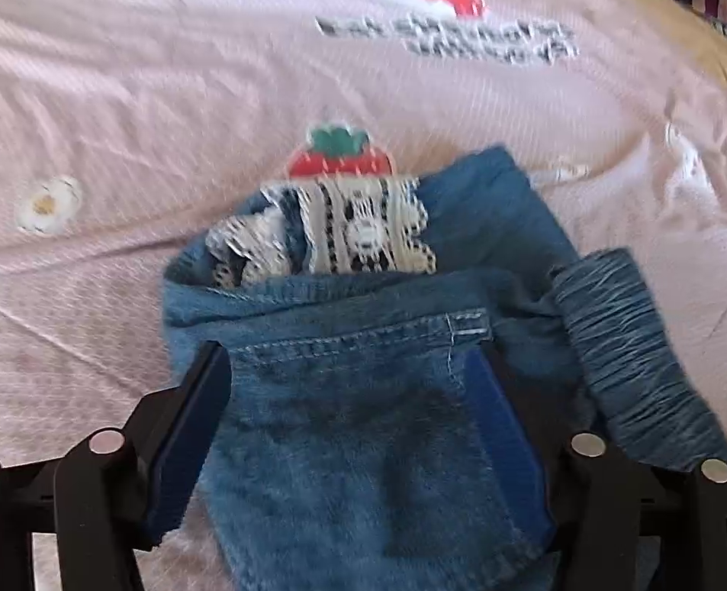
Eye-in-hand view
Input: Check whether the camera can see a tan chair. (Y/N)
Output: N
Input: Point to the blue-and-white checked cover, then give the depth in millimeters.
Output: I'd need a view that shows the blue-and-white checked cover, and this one doesn't.
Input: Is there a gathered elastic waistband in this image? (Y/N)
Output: Y
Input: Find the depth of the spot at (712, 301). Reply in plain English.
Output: The scene depth at the spot at (712, 301) is 249 millimeters.
